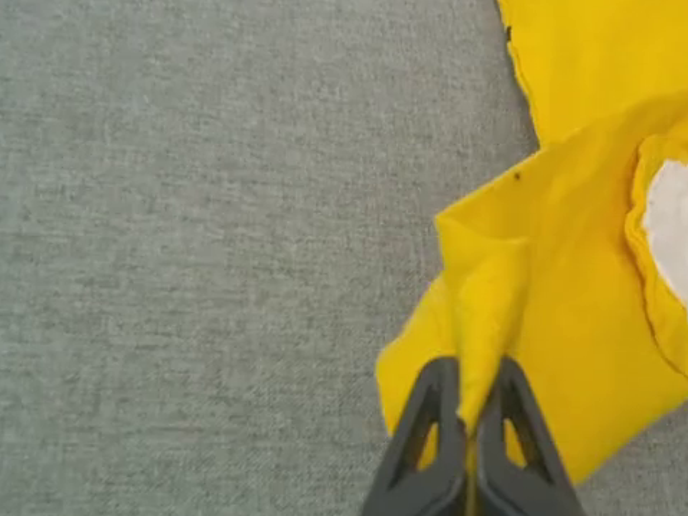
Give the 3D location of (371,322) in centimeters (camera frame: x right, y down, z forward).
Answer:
(0.8, 1.8, 19.5)

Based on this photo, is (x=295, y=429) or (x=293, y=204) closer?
(x=295, y=429)

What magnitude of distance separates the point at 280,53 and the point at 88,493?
14.4 cm

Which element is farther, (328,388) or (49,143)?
(49,143)

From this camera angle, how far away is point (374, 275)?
0.203 meters

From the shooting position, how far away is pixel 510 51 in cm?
26.5

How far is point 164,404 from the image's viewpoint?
0.180 m

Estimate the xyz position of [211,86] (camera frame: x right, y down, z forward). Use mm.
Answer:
(-39, -52, 231)

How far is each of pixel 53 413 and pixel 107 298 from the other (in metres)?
0.030

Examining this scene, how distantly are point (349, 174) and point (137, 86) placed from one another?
0.067m

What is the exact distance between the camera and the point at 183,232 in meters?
0.202

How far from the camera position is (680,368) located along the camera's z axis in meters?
0.185

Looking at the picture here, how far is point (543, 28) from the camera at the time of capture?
266 millimetres

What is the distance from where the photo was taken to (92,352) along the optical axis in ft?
0.603

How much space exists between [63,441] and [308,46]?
14.4 cm

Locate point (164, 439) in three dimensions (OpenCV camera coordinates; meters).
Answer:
(-0.041, 0.042, 0.176)

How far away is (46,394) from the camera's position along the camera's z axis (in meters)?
0.178

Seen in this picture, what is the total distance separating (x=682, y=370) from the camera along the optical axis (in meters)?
0.185

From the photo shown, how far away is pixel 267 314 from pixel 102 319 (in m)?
0.039

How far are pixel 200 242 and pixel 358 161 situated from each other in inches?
2.11
